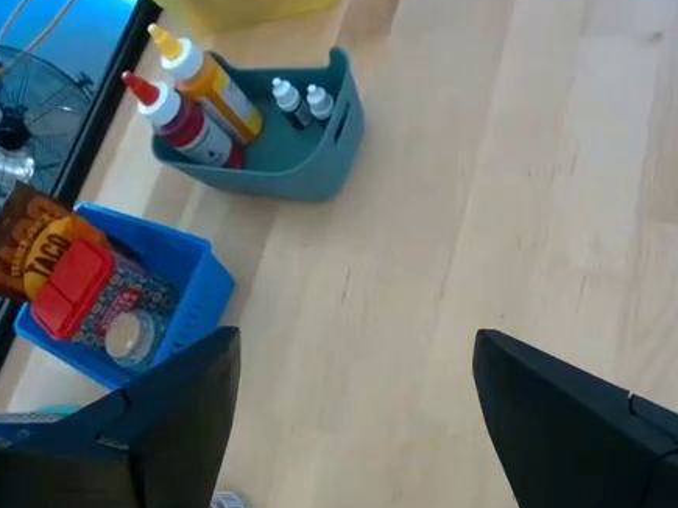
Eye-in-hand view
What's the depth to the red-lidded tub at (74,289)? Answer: Roughly 32.3 cm.
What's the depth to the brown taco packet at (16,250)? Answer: Roughly 33.2 cm.
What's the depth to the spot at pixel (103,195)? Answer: Roughly 47.8 cm.
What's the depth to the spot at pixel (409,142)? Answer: Roughly 36.8 cm.
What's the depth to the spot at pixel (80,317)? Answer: Roughly 32.0 cm.
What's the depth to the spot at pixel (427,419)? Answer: Roughly 29.3 cm.
